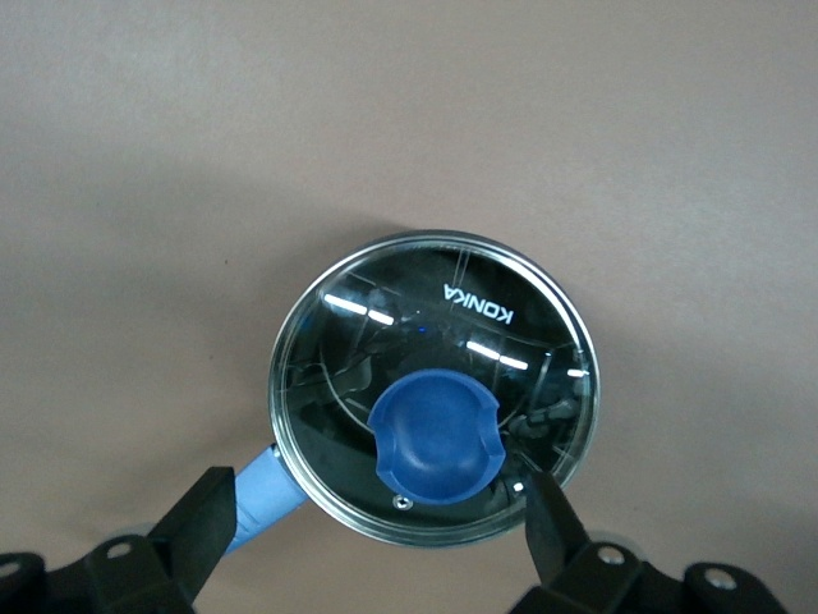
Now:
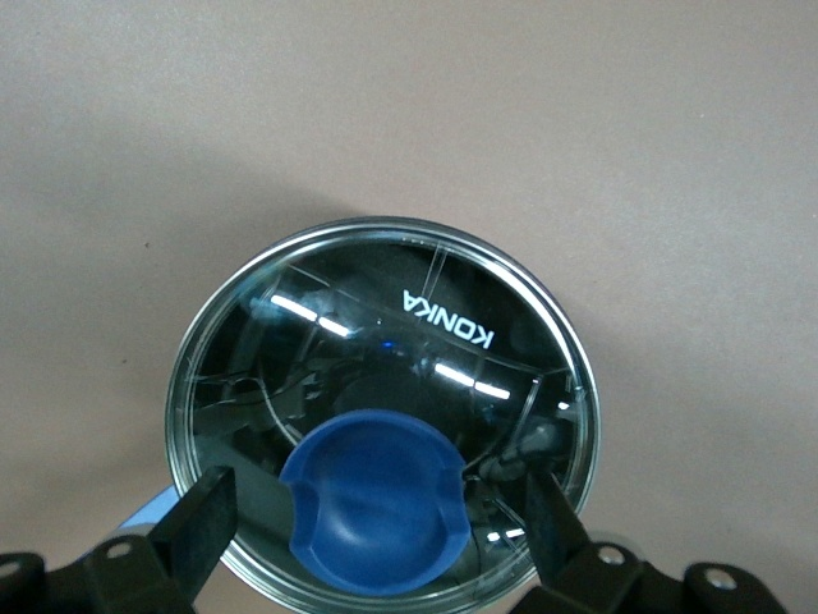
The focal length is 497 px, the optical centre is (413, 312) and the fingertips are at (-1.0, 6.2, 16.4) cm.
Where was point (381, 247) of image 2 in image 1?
[418, 253]
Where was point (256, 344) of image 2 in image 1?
[318, 337]
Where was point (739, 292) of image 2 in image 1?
[714, 270]
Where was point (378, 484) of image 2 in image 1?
[437, 422]
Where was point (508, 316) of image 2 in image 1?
[523, 298]
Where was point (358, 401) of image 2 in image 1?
[415, 368]
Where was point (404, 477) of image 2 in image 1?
[455, 416]
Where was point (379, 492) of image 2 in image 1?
[437, 429]
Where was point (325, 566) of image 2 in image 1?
[402, 485]
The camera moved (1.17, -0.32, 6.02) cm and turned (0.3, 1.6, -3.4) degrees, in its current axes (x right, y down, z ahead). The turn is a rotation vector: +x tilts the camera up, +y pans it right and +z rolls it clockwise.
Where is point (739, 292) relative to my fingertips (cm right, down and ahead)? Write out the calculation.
Match in image 1: (714, 270)
Lens distortion: small
Without the rotation = (714, 270) rotated by (-0.3, -1.6, 3.4) degrees = (697, 290)
Disparity in x = 697 − 739 = -42 px
Pixels from centre = 697 − 413 = 284 px
Depth = (focal length × move right − pixels from centre × move ahead) / disparity = (497 × 1.17 − 284 × 6.02) / (-42) = (581.49 − 1709.68) / (-42) = -1128.19 / (-42) = 26.9 cm
Right of the camera ≈ 17.9 cm
Down from the camera ≈ -1.1 cm
Offset = (right, down, depth) − fingertips = (17.9, -1.1, 26.9) − (-1.0, 6.2, 16.4) = (18.9, -7.3, 10.5) cm
If I closed now, would that point be between the fingertips? no
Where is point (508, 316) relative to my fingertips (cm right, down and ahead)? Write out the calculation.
Match in image 1: (523, 298)
Lens distortion: small
Without the rotation = (523, 298) rotated by (-0.3, -1.6, 3.4) degrees = (509, 307)
Disparity in y = 307 − 316 = -9 px, too small to triangulate
Depth by eye ≈ 19.9 cm
Right of the camera = (x − centre x) × depth / focal length = (508 − 413) × 19.9 / 497 = 3.8 cm
Down from the camera = (y − centre y) × depth / focal length = (316 − 312) × 19.9 / 497 = 0.2 cm
Offset = (right, down, depth) − fingertips = (3.8, 0.2, 19.9) − (-1.0, 6.2, 16.4) = (4.8, -6.0, 3.5) cm
If I closed now, would that point be between the fingertips? no
